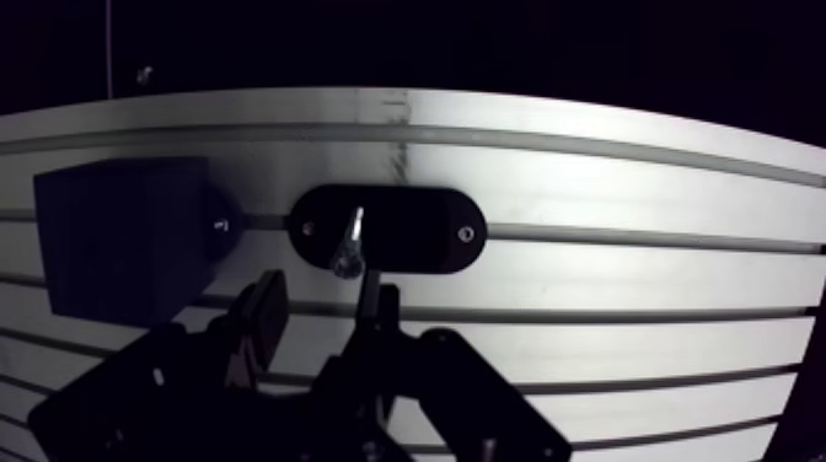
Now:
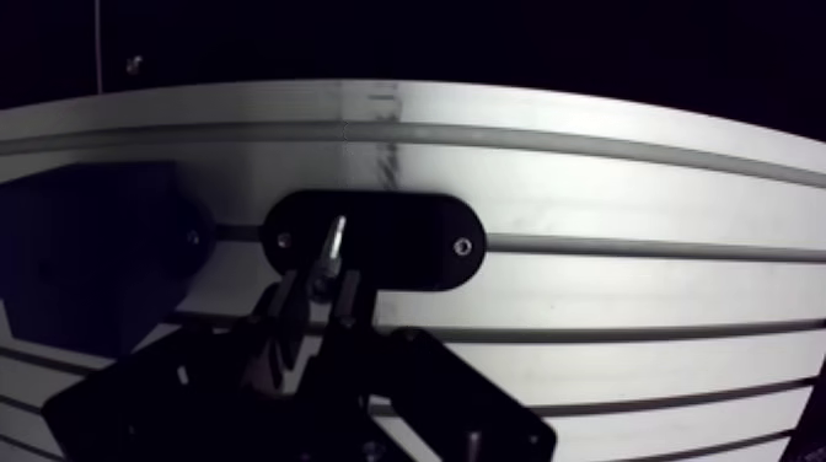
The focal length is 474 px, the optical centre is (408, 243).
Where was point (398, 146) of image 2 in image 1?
[408, 146]
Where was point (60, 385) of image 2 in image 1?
[85, 370]
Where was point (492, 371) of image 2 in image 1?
[491, 349]
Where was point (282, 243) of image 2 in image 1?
[306, 231]
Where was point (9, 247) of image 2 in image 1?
[53, 231]
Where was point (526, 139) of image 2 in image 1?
[521, 140]
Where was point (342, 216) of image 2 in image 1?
[360, 207]
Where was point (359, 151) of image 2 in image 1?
[373, 150]
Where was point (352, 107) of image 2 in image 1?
[367, 111]
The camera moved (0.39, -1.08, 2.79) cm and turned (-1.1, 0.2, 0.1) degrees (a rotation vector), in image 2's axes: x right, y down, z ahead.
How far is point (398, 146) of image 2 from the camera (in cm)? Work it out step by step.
In image 1: (408, 146)
Lens distortion: small
With the camera's turn undone = (408, 146) rotated by (1.1, -0.2, -0.1) degrees = (406, 136)
Disparity in y = 136 - 146 = -10 px
Pixels from centre = 136 - 243 = -107 px
Depth = (focal length × move down - pixels from centre × move ahead) / disparity = (474 × (-1.08) - (-107) × 2.79) / (-10) = (-511.92 - (-298.53)) / (-10) = -213.39 / (-10) = 21.3 cm
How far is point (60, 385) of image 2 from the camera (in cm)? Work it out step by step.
In image 1: (85, 370)
Lens distortion: too large to triangulate
Estimated depth ≈ 25.9 cm
